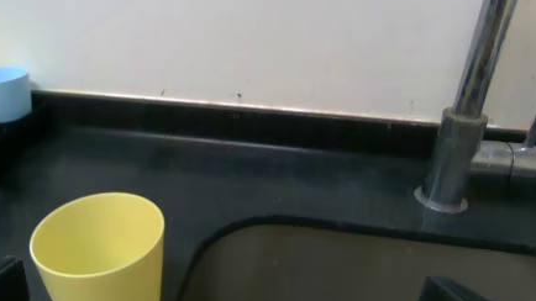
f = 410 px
[request] Is the pixel column number of the yellow cup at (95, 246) higher than that of the image's centre column?
[reply] no
[request] Which way should the wrist shift in the image, left or right, to go from hovering above the yellow cup to hovering above the faucet?
[reply] right
[request] If the photo is revealed on screen with a downward wipe, which of the faucet or the yellow cup shows up first?
[reply] the faucet
[request] Once the photo is flipped top to bottom, which side of the frame holds the faucet, left or right?
[reply] right
